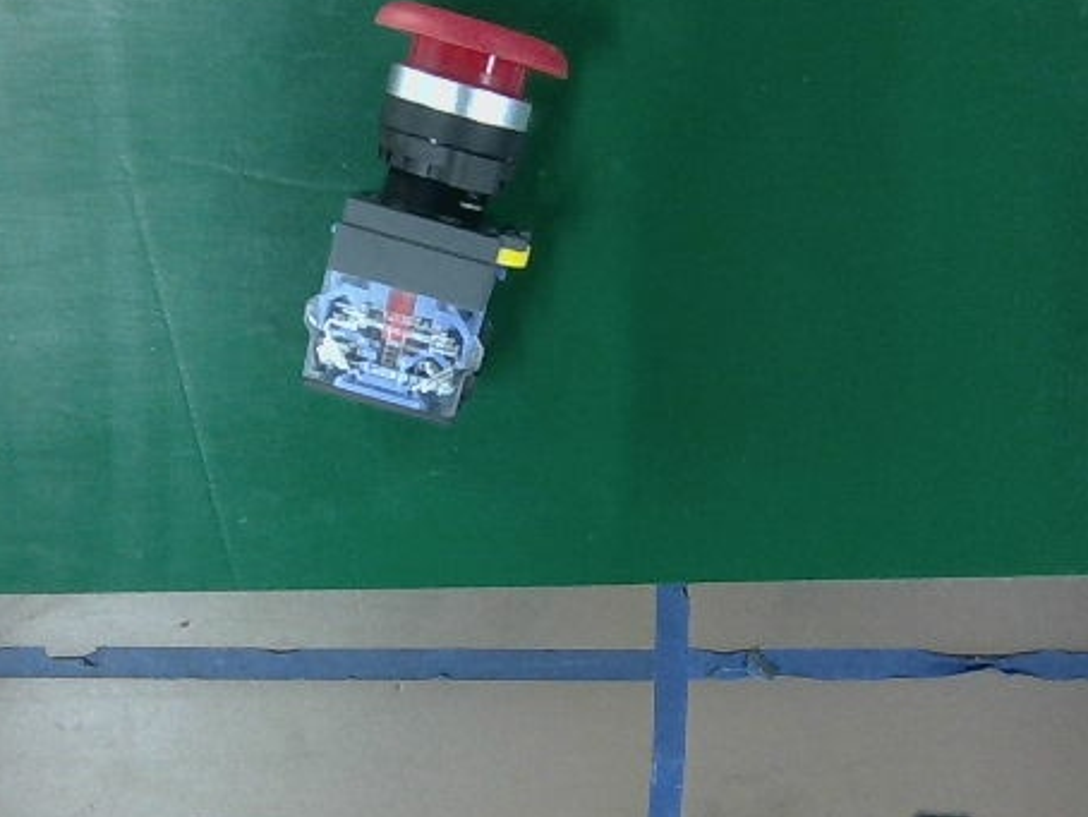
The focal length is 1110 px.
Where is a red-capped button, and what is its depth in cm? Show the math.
Location: (468, 49)
Edge pixels: (461, 79), (479, 20)
Apparent size = sqrt((479 - 461)**2 + (79 - 20)**2) = 62 px
Real size ~ 1.2 cm
Distance = focal length * real size / apparent size = 1110 * 1.2 / 62 = 21.5 cm
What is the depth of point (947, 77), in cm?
23.9
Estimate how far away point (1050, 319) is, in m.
0.246
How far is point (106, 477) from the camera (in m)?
0.255
